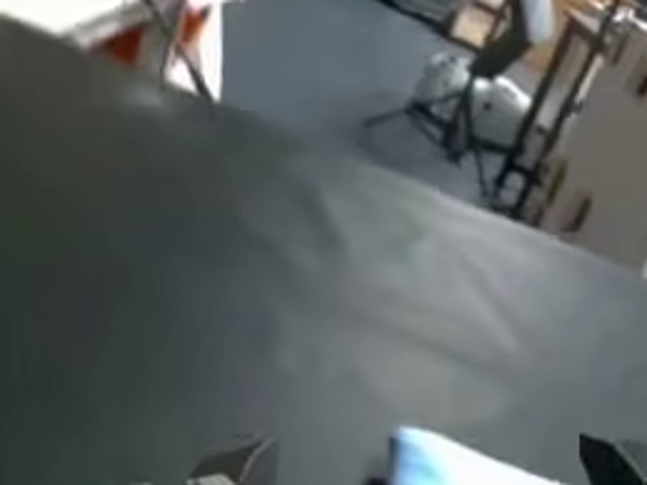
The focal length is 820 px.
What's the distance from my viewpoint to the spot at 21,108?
44.5 centimetres

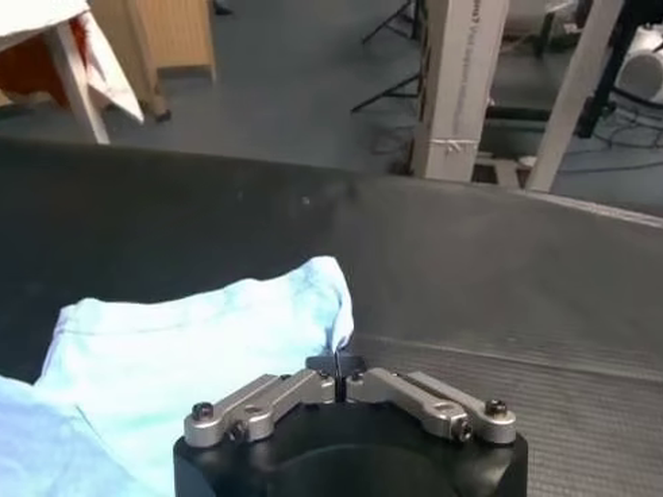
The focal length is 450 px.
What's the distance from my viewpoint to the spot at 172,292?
32.6 centimetres

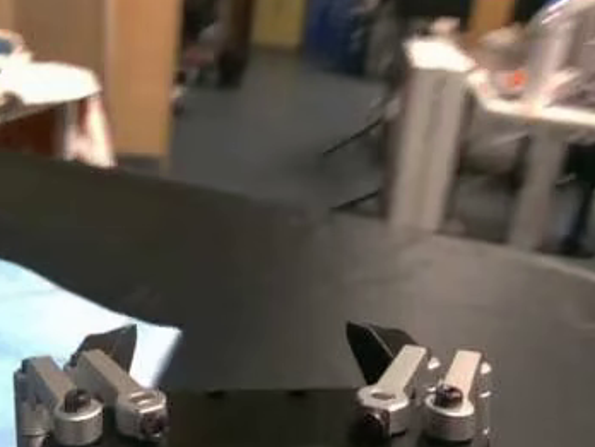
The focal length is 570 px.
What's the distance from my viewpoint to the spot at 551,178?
148.2 centimetres

